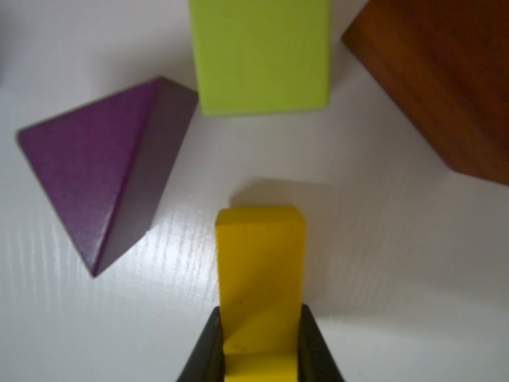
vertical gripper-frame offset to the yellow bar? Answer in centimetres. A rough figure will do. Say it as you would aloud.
Up four centimetres
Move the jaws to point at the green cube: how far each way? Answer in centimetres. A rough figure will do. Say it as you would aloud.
Right zero centimetres / up nine centimetres
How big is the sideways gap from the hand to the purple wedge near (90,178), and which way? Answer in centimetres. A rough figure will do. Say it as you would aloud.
Left five centimetres
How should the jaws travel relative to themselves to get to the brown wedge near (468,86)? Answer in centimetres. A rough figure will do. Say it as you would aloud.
Right five centimetres / up nine centimetres / back zero centimetres
